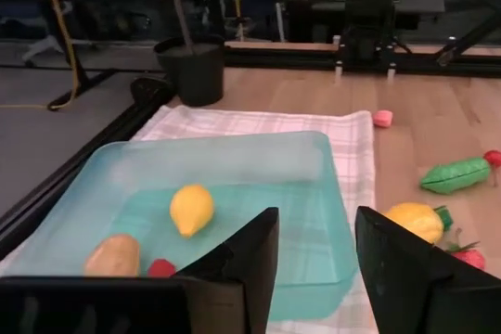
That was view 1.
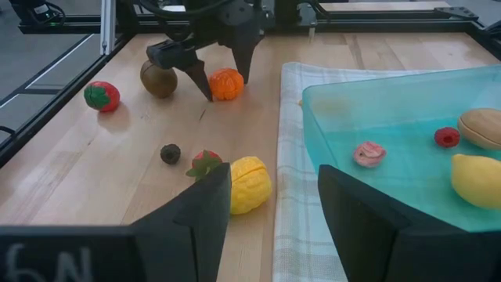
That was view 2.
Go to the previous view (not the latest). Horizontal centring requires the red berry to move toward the right.
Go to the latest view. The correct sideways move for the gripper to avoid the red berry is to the left.
